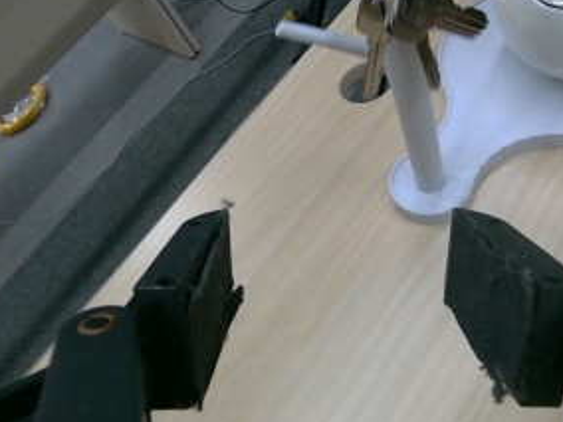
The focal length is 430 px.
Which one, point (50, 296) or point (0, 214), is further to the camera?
point (0, 214)

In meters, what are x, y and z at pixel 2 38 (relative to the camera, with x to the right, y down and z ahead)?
(-0.654, -0.407, 1.047)

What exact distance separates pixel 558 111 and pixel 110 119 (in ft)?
4.90

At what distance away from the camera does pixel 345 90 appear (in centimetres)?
39.7

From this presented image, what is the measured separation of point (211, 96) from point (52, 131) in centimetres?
66.5

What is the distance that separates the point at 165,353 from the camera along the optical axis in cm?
7.3

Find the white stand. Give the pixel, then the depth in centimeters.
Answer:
[482,121], 31.1 centimeters

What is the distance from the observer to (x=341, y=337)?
0.29 m

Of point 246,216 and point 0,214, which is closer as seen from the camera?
point 246,216

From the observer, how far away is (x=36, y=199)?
1.47 meters

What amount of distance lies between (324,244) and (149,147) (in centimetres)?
116.4

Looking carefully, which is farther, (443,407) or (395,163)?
(395,163)

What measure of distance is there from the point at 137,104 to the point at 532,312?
1592 mm

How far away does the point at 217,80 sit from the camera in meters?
1.42

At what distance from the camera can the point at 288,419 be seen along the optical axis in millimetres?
279

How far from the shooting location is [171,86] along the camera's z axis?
1.50 meters

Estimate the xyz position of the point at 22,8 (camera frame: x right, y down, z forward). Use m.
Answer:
(-0.605, -0.475, 1.041)

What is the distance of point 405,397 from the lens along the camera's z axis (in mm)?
258
